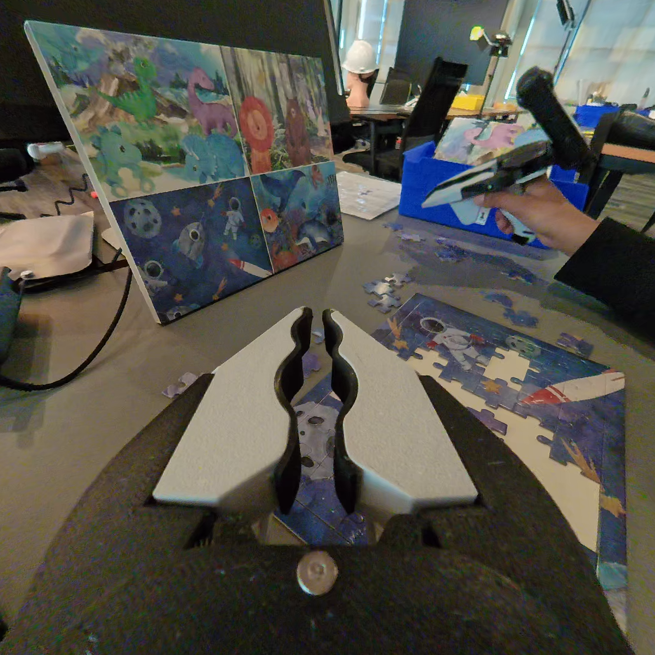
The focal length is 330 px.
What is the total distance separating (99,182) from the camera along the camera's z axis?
262 mm

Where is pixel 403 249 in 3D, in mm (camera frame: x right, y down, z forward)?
(116, -117, 518)

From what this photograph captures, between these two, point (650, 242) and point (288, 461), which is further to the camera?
point (650, 242)

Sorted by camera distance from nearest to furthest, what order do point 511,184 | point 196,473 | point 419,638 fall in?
1. point 419,638
2. point 196,473
3. point 511,184

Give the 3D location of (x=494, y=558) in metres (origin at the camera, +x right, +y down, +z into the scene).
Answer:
(0.028, 0.039, 0.054)

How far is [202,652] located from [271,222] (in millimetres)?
398

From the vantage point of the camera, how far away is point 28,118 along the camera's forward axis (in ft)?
0.814

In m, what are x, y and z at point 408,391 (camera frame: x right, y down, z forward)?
(0.022, 0.018, 0.090)

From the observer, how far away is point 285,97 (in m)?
0.390

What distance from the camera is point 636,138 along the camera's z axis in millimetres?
1316

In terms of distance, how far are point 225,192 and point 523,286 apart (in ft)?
1.280

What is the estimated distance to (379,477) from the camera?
0.066 metres

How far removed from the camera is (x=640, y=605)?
0.166 metres

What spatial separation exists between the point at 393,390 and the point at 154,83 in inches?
13.10

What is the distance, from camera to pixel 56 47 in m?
0.235

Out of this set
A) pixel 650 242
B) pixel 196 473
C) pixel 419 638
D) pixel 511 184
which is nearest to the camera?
pixel 419 638

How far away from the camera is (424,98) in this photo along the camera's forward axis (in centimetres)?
197.9

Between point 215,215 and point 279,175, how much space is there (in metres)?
0.102

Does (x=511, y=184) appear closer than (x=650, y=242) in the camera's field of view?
No

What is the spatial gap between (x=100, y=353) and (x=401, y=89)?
177.36 inches

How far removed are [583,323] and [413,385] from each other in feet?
1.318

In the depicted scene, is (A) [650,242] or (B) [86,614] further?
(A) [650,242]

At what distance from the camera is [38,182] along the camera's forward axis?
2.752 m
